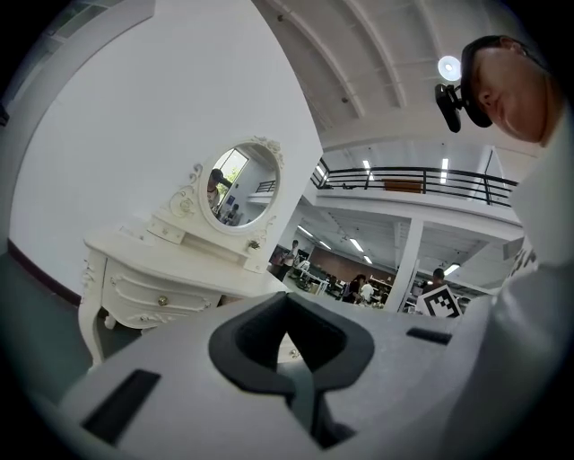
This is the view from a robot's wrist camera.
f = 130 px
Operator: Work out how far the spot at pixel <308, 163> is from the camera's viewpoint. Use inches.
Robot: ~45.2 inches
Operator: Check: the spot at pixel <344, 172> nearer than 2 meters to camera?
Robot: No
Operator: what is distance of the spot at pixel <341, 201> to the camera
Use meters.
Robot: ~3.058 meters
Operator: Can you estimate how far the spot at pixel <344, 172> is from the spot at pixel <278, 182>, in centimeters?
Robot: ~341.9 centimeters
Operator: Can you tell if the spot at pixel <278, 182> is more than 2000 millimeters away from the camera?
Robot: No
